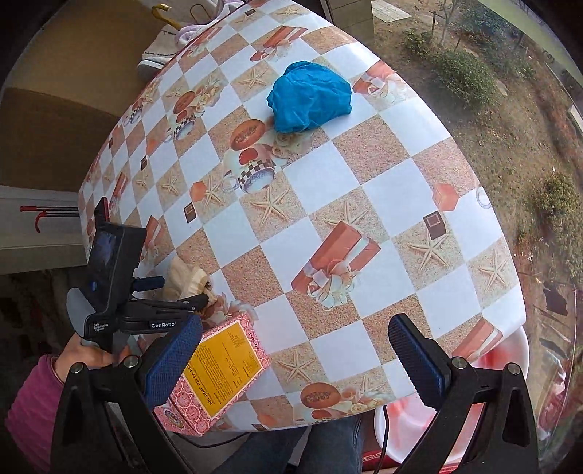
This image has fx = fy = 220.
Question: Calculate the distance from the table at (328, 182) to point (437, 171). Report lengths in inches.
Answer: approx. 4.9 inches

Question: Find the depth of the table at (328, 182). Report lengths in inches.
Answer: approx. 9.3 inches

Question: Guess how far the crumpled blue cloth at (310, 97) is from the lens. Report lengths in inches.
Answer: approx. 7.4 inches

